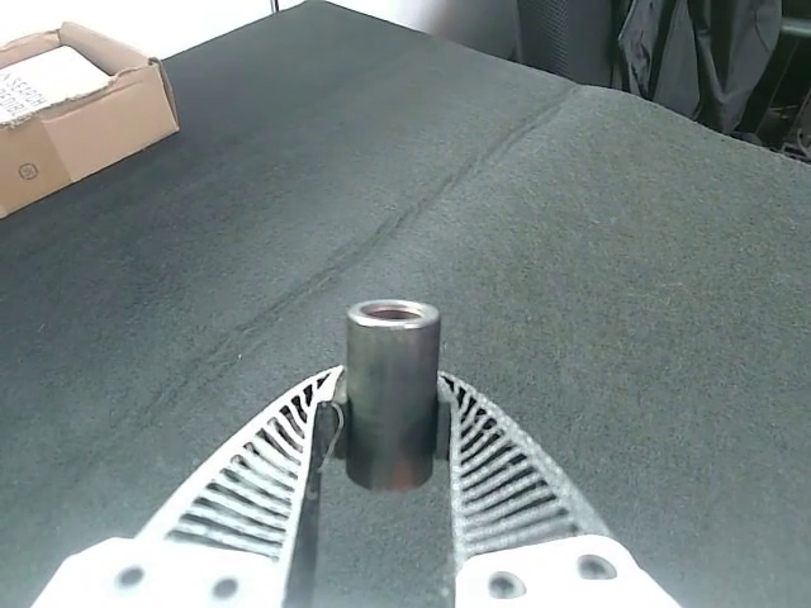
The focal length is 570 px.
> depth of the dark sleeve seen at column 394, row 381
~11.7 cm
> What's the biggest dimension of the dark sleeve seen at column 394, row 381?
~4.1 cm
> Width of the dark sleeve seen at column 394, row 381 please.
~2.0 cm
